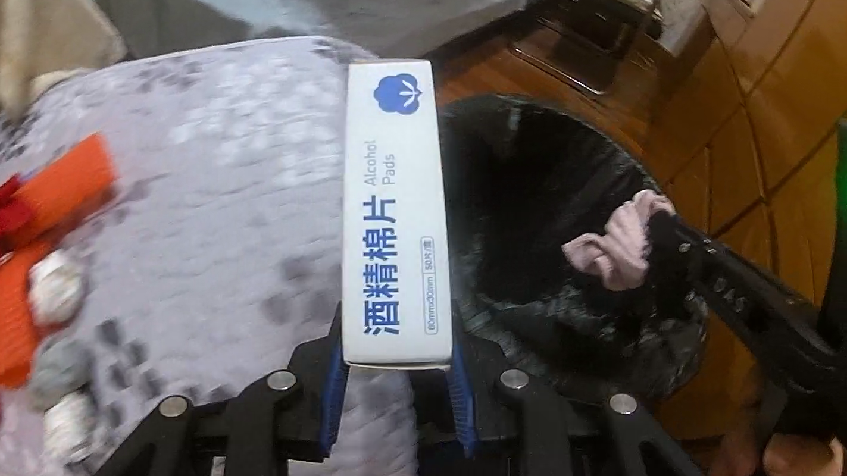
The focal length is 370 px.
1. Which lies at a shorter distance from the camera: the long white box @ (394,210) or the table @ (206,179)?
The long white box.
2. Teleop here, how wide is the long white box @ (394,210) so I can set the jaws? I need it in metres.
Around 0.030 metres.
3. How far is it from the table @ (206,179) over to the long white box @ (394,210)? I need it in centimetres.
Around 25.6 centimetres.
